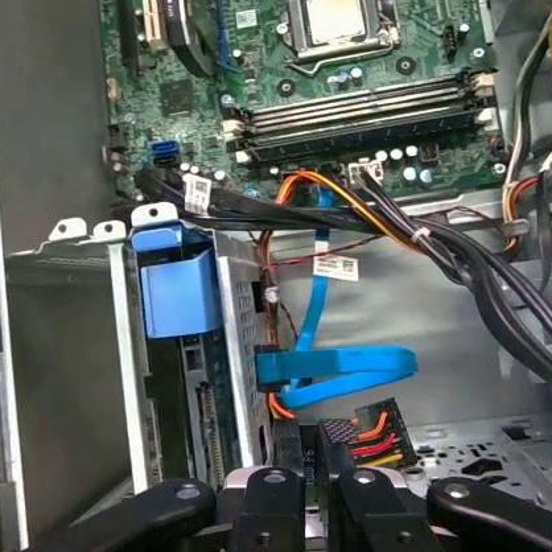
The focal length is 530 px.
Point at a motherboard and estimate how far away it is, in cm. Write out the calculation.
Location: (275, 46)
Edge pixels: (104, 58), (493, 58)
Size in the image = 493 - 104 = 389 px
True size: about 25.2 cm
Depth = focal length * true size / size in the image = 530 * 25.2 / 389 = 34.3 cm
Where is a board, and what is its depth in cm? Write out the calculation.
Location: (157, 103)
Edge pixels: (104, 57), (493, 57)
Size in the image = 493 - 104 = 389 px
True size: about 25.2 cm
Depth = focal length * true size / size in the image = 530 * 25.2 / 389 = 34.3 cm
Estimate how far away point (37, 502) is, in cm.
21.0
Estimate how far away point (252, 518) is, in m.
0.09
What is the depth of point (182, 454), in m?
0.19
